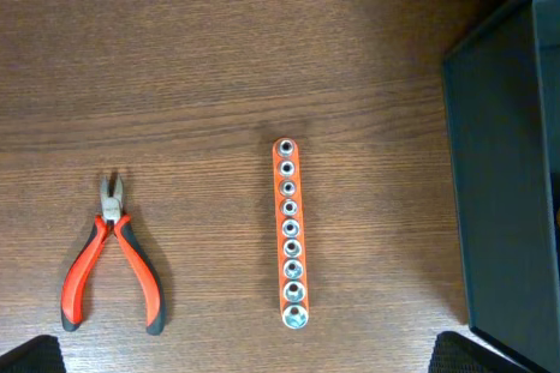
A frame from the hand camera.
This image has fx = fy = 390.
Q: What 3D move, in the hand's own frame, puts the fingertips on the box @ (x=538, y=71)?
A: To get to the box: 5.1 inches to the right, 2.1 inches up and 4.5 inches forward.
